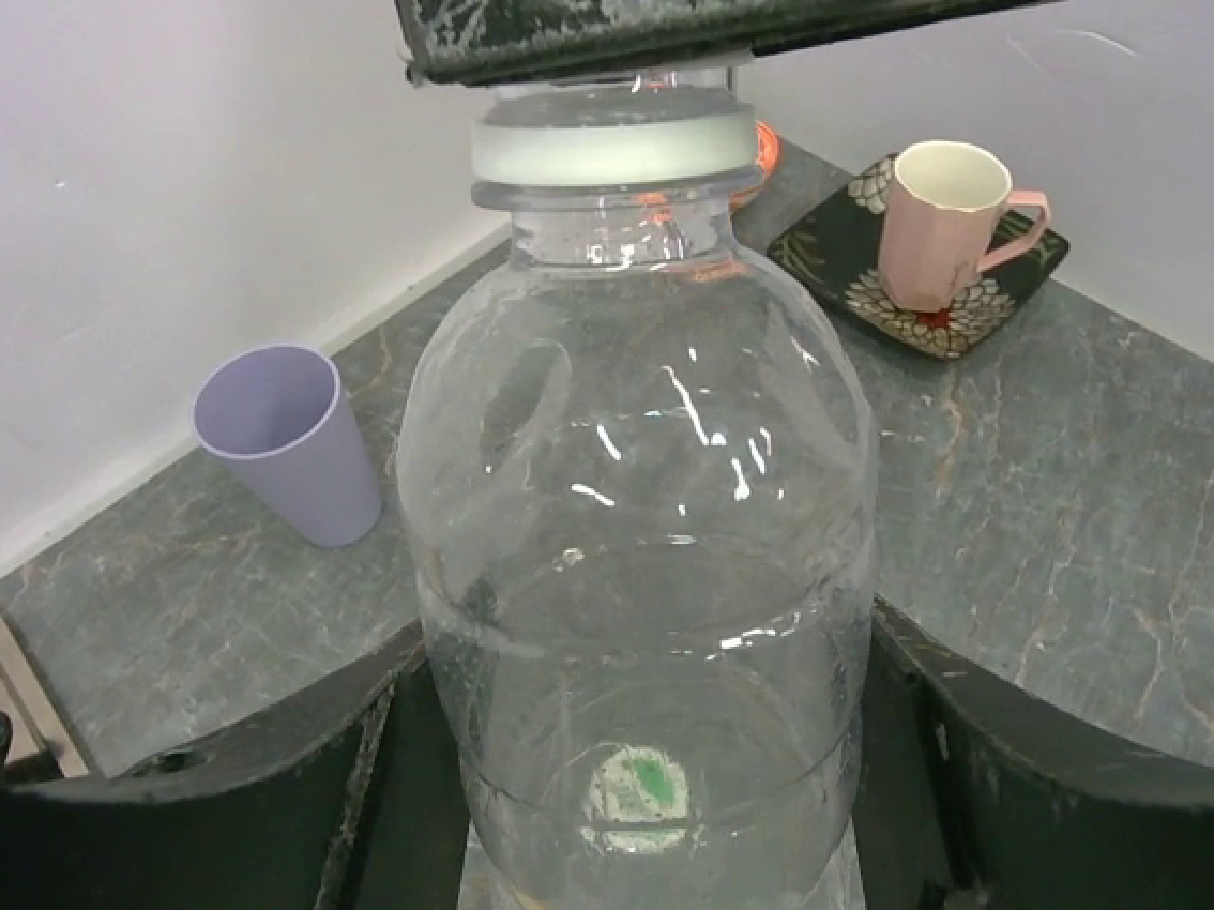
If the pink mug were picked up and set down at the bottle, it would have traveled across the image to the left.
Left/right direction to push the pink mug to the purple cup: left.
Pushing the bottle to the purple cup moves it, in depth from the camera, farther
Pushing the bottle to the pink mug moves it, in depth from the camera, farther
